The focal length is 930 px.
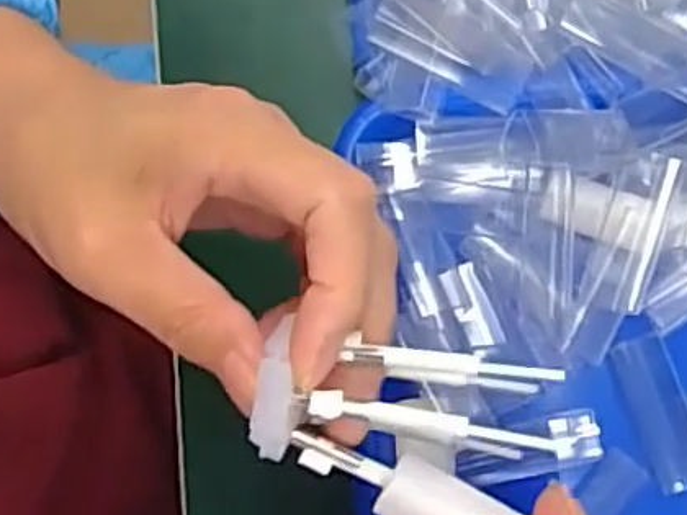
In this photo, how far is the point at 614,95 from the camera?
318mm

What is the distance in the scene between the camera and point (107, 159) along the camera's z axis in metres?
0.250

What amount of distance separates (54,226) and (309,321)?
0.074 meters

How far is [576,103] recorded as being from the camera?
0.325 metres

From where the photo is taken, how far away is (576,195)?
0.337 meters

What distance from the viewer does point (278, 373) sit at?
0.237 meters

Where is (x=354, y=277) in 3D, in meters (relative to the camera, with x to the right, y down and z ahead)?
(0.003, 0.004, 0.226)

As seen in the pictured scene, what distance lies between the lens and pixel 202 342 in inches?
9.86

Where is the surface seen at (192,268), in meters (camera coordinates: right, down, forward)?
(-0.039, 0.002, 0.255)

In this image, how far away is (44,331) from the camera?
1.070ft

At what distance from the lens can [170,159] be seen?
24.5cm

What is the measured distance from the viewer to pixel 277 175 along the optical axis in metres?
0.229

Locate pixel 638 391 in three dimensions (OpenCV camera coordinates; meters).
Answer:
(0.109, 0.049, 0.336)
